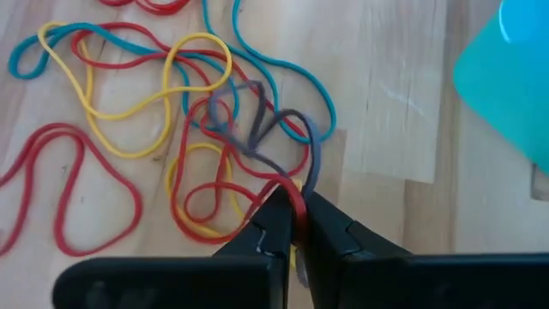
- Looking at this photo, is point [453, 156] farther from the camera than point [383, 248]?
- yes
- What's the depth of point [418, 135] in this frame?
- 136 millimetres
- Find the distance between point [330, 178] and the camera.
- 135 millimetres
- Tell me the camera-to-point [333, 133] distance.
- 139 millimetres
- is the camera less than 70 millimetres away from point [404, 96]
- no
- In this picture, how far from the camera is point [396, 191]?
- 132 millimetres
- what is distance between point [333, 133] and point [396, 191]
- 41 millimetres
